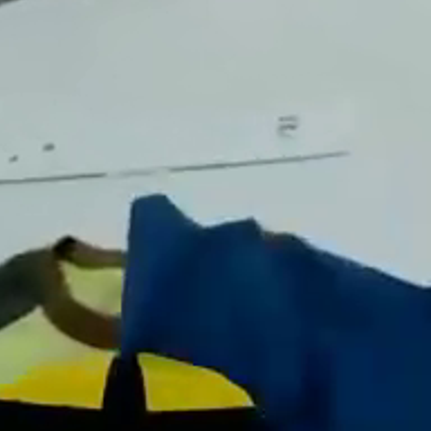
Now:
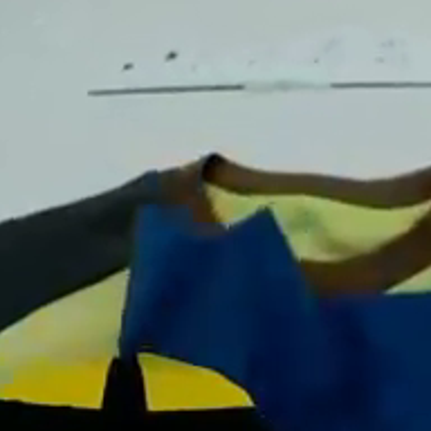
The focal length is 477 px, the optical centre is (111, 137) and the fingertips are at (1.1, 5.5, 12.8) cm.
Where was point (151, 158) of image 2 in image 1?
[25, 240]
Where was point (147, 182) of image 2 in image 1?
[14, 264]
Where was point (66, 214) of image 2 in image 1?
out of view
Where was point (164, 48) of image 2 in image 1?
[47, 138]
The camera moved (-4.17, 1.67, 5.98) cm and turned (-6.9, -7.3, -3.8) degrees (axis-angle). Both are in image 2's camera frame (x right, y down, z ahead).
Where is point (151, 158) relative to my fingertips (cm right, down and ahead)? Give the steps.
In image 1: (25, 240)
Lens distortion: small
Corrected for the turn = (25, 240) rotated by (6.9, 7.3, 3.8) degrees = (83, 176)
Shift in x = 83 - 151 = -68 px
Pixels from centre = 83 - 111 = -28 px
Depth = (focal length · move right - pixels from centre · move ahead) / shift = (477 · (-4.17) - (-28) · 5.98) / (-68) = (-1989.09 - (-167.44)) / (-68) = -1821.65 / (-68) = 26.8 cm
Right of the camera = (x - centre x) · depth / focal length = (151 - 111) · 26.8 / 477 = 2.2 cm
Down from the camera = (y - centre y) · depth / focal length = (158 - 137) · 26.8 / 477 = 1.2 cm
Offset = (right, down, depth) - fingertips = (2.2, 1.2, 26.8) - (1.1, 5.5, 12.8) = (1.1, -4.3, 14.0) cm
Between the fingers? no
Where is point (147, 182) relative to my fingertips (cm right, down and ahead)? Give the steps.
In image 1: (14, 264)
Lens distortion: small
Corrected for the turn = (14, 264) rotated by (6.9, 7.3, 3.8) degrees = (72, 198)
Shift in x = 72 - 147 = -75 px
Pixels from centre = 72 - 111 = -39 px
Depth = (focal length · move right - pixels from centre · move ahead) / shift = (477 · (-4.17) - (-39) · 5.98) / (-75) = (-1989.09 - (-233.22)) / (-75) = -1755.87 / (-75) = 23.4 cm
Right of the camera = (x - centre x) · depth / focal length = (147 - 111) · 23.4 / 477 = 1.8 cm
Down from the camera = (y - centre y) · depth / focal length = (182 - 137) · 23.4 / 477 = 2.2 cm
Offset = (right, down, depth) - fingertips = (1.8, 2.2, 23.4) - (1.1, 5.5, 12.8) = (0.7, -3.3, 10.6) cm
Between the fingers? no
